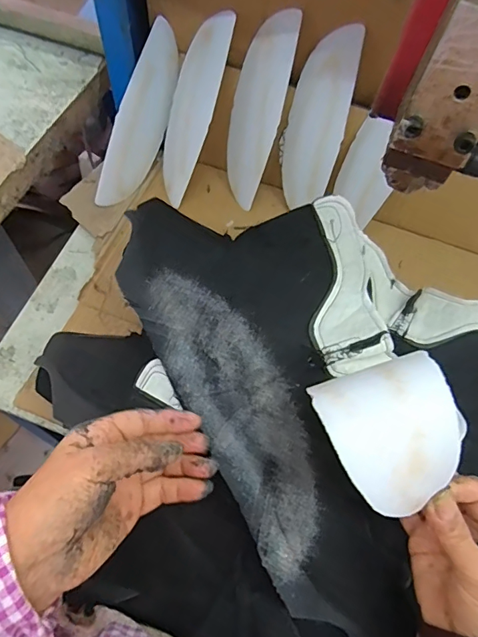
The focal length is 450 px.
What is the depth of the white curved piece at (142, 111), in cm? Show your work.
Edge pixels: (161, 16), (108, 206)
True size: about 24.5 cm
Apparent size = sqrt((161 - 108)^2 + (206 - 16)^2) = 197 px
Depth = focal length * true size / apparent size = 450 * 24.5 / 197 = 56.0 cm
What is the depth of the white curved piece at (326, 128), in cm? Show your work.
Edge pixels: (346, 25), (294, 208)
True size: about 22.2 cm
Apparent size = sqrt((346 - 294)^2 + (208 - 25)^2) = 190 px
Depth = focal length * true size / apparent size = 450 * 22.2 / 190 = 52.6 cm
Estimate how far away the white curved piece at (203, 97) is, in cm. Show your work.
Edge pixels: (223, 11), (172, 206)
True size: about 24.7 cm
Apparent size = sqrt((223 - 172)^2 + (206 - 11)^2) = 202 px
Depth = focal length * true size / apparent size = 450 * 24.7 / 202 = 55.0 cm
